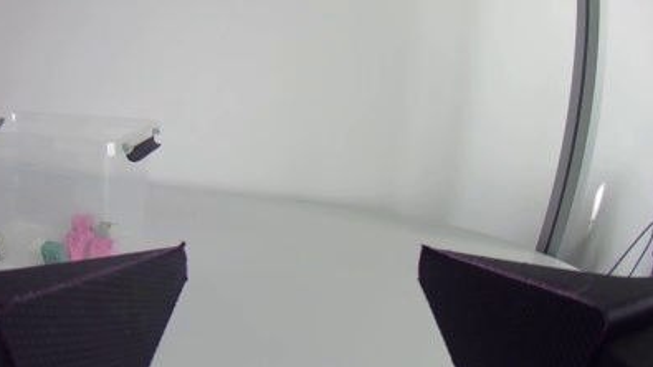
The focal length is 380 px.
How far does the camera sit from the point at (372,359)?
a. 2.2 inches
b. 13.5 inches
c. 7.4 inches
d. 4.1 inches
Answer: b
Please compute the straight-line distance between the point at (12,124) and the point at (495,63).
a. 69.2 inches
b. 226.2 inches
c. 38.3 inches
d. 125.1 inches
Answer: c
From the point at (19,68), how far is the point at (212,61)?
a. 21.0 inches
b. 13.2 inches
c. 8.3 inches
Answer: a
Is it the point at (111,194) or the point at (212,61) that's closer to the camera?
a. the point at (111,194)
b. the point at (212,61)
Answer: a
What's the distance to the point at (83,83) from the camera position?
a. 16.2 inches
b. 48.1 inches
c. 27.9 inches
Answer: c
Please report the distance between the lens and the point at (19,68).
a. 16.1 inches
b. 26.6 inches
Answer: b
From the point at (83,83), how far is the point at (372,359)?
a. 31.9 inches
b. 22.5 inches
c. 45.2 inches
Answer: a
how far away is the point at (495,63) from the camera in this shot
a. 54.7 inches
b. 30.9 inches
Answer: b
